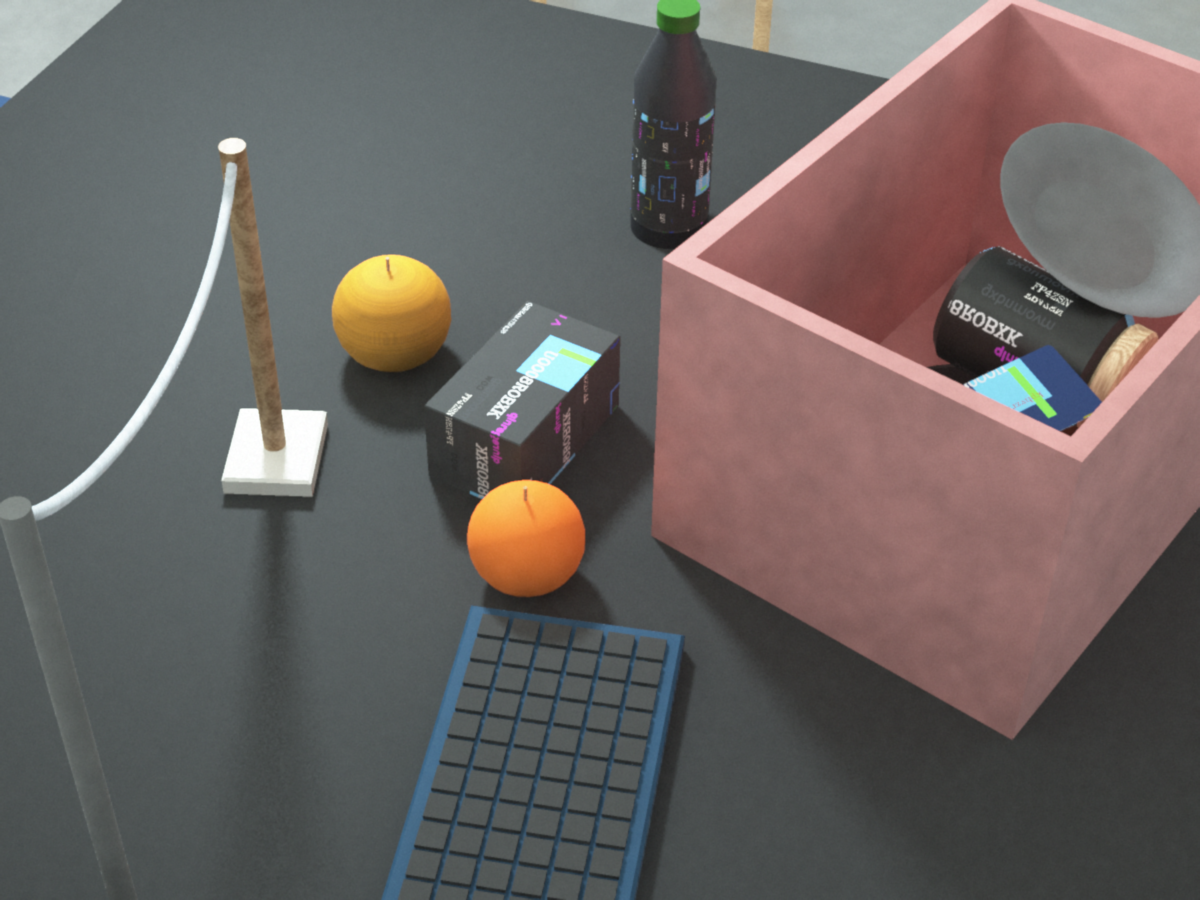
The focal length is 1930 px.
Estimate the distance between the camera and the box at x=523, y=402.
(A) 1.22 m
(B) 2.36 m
(A) 1.22 m
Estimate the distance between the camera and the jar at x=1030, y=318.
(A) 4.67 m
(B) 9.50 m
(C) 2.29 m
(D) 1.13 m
(D) 1.13 m
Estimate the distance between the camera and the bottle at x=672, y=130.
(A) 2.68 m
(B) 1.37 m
(B) 1.37 m
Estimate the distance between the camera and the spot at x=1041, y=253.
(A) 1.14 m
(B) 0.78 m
(A) 1.14 m
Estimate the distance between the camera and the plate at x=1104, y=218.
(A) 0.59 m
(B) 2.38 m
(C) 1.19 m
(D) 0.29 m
(C) 1.19 m
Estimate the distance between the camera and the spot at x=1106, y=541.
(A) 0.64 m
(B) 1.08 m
(B) 1.08 m
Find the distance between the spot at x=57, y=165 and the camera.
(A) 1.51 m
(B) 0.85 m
(A) 1.51 m
